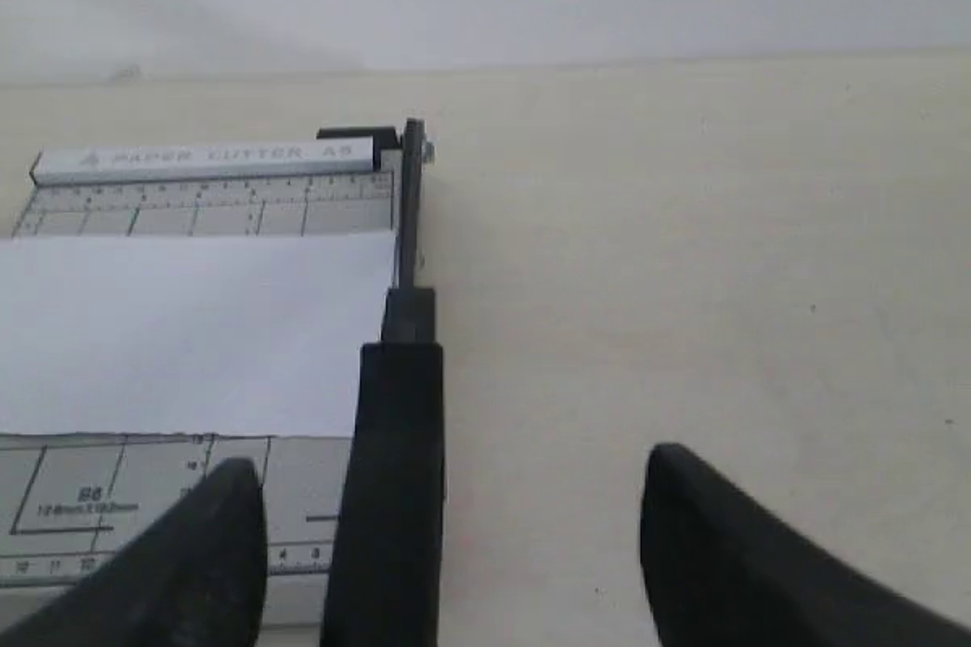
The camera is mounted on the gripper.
**Fingertips: closer than 10cm to the paper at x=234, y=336?**
no

